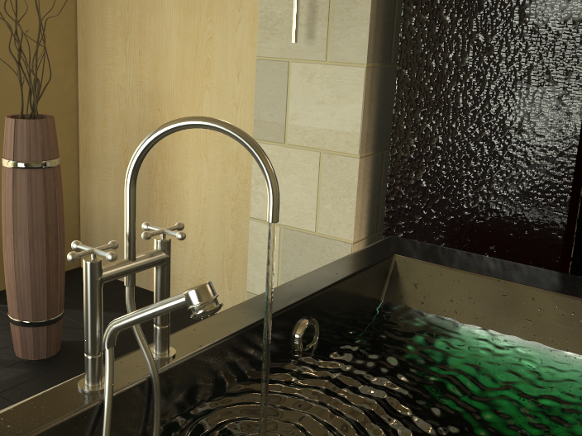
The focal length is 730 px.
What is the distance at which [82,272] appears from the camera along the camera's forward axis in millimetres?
3945

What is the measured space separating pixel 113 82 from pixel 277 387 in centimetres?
249

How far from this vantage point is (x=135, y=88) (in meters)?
3.53

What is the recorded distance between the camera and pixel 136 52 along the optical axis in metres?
3.48

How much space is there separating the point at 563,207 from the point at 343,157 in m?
0.74

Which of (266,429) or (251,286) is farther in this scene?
(251,286)

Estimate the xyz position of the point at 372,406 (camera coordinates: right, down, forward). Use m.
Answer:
(0.16, 0.37, 1.45)

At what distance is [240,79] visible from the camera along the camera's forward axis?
10.4ft

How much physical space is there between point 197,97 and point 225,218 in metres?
0.57

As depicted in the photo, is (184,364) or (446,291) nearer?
(184,364)

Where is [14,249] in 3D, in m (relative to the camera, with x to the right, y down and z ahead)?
(-1.07, 0.12, 2.77)

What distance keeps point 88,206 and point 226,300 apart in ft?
3.30

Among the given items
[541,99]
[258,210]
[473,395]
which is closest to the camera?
[473,395]

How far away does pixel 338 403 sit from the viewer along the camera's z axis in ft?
4.78

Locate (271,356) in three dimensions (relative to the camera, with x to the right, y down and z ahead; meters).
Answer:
(-0.04, 0.30, 1.60)

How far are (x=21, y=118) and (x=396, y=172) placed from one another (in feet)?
4.65

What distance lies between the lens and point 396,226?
2.53 m

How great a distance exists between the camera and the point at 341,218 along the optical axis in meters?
2.63

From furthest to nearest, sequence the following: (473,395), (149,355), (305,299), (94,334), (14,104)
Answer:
(14,104) → (305,299) → (473,395) → (149,355) → (94,334)

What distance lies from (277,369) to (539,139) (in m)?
1.14

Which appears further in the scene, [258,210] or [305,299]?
[258,210]

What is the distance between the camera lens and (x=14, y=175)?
271cm

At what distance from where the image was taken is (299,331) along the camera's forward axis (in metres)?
1.67
